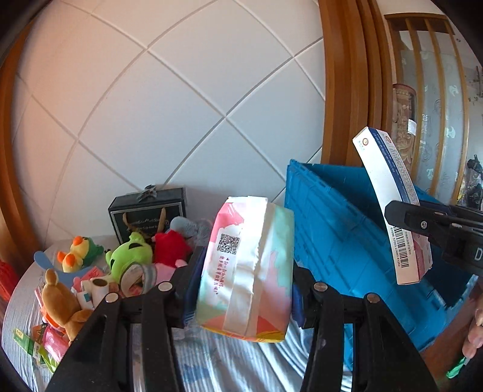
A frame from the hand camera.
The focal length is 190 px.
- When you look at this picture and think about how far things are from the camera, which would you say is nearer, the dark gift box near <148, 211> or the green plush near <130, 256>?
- Pretty sure it's the green plush.
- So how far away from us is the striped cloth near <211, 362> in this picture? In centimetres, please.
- Somewhere near 26.2 centimetres.
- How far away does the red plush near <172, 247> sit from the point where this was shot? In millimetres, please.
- 430 millimetres, roughly.
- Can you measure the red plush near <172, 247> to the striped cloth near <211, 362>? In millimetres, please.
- roughly 285 millimetres
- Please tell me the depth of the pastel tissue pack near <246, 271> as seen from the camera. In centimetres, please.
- Around 8.4 centimetres.
